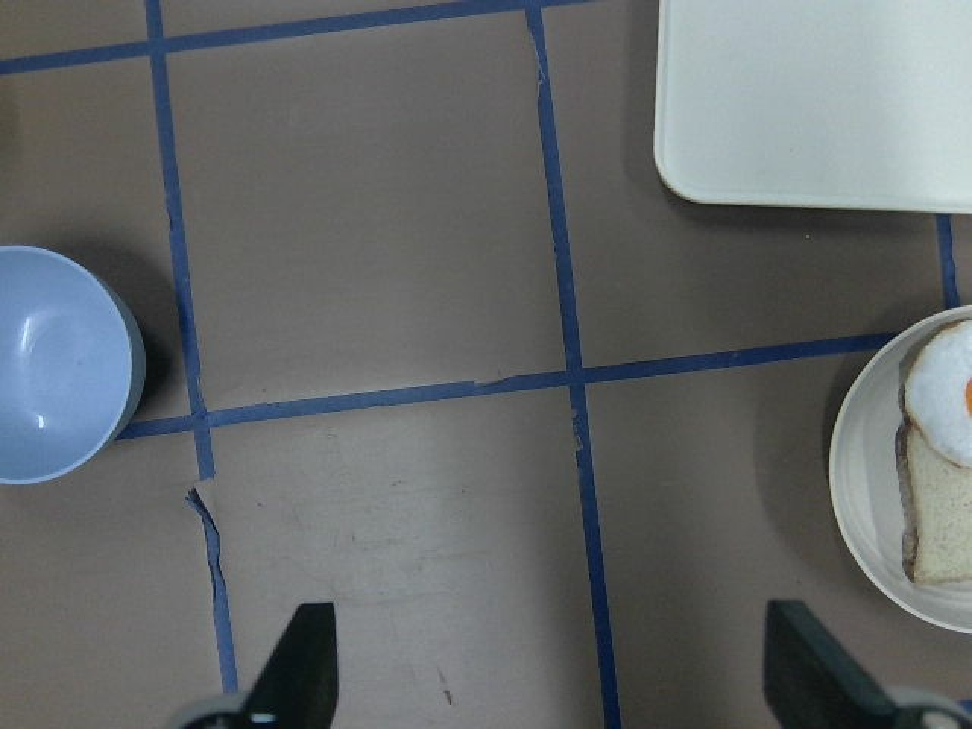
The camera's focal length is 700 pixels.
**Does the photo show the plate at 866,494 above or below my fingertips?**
above

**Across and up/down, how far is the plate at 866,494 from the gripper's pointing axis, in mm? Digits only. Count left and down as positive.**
(-219, 53)

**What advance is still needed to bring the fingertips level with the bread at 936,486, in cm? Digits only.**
26.2

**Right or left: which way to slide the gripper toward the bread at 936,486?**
right

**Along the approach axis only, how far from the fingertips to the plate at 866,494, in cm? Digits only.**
27.5

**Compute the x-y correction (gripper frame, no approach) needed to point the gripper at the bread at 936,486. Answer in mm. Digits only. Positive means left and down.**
(-254, 44)

